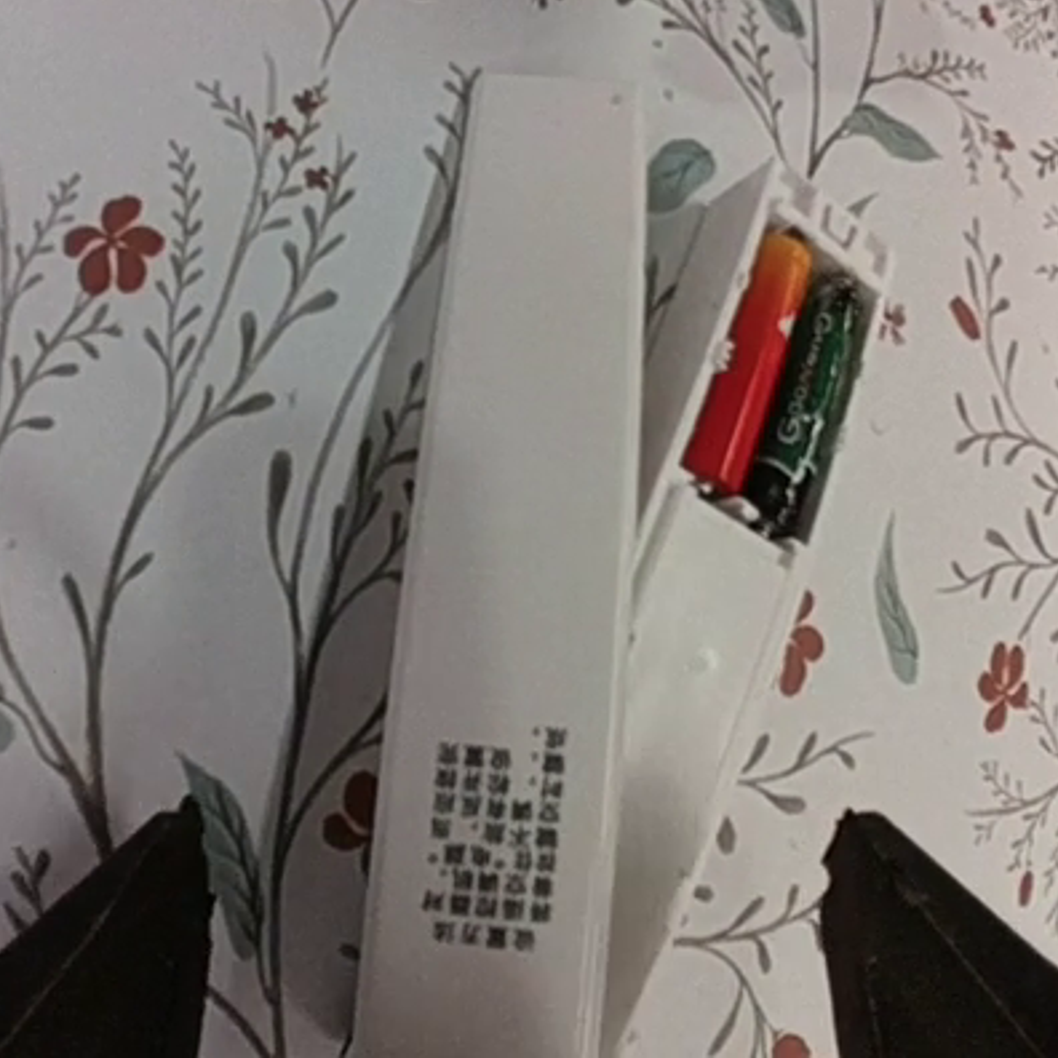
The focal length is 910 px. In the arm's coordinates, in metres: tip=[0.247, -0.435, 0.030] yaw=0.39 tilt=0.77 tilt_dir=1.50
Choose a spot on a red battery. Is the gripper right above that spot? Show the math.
Red battery: at (741, 396)
Going straight down, the gripper lands at: (515, 862)
Offset right in the image ≈ 0.037 m
Offset up in the image ≈ 0.058 m
Image right, in the arm's axes = (cos(yaw), sin(yaw)) = (cos(0.39), sin(0.39)) = (0.925, 0.380)
Image up, in the arm's axes = (-sin(yaw), cos(yaw)) = (-0.380, 0.925)
Move = offset right × image right + offset up × image up = 0.037 × (0.925, 0.380) + 0.058 × (-0.380, 0.925) = (0.012, 0.068) m
Goal = tip + move = (0.247, -0.435) + (0.012, 0.068) = (0.259, -0.367) m
Length of the move = √(0.012² + 0.068²) = 0.069 m
Lined up (within 0.02 m)? 0.069 ≥ 0.02, so no
